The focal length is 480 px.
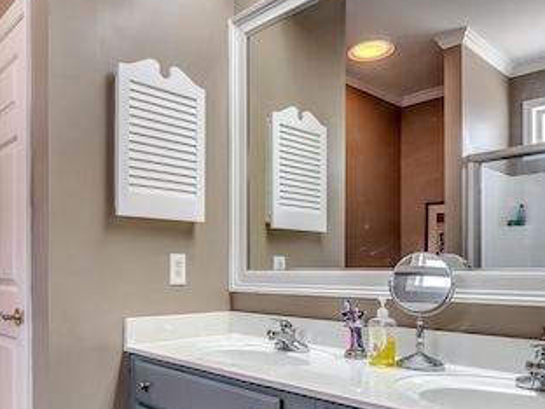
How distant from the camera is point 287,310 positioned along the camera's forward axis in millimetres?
1993

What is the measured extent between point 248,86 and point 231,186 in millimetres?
462

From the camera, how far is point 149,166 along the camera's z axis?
1859 mm

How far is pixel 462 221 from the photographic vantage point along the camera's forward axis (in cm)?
161

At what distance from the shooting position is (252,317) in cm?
206

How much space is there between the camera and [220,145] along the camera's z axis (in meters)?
2.21

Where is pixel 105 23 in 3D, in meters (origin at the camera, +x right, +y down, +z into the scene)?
(-0.63, -0.67, 1.84)

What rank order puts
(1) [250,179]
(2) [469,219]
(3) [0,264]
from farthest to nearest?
(1) [250,179]
(3) [0,264]
(2) [469,219]

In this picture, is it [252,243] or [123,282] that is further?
[252,243]

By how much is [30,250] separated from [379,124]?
1355mm

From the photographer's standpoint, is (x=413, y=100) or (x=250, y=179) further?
(x=250, y=179)

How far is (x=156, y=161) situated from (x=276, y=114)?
611mm

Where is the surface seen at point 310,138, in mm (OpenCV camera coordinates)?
(144, -261, 2094)

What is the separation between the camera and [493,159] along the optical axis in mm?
1557

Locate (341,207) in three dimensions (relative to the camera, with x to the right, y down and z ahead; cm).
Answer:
(26, 2, 194)

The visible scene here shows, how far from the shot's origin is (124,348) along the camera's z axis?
5.76 ft

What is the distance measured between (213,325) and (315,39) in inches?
50.1

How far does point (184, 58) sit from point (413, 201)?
1120mm

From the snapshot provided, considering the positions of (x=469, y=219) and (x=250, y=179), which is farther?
(x=250, y=179)

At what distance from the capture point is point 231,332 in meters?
2.13

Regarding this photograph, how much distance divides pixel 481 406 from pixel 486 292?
0.36m

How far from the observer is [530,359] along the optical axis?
1.36 metres

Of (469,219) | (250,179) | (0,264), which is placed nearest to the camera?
(469,219)
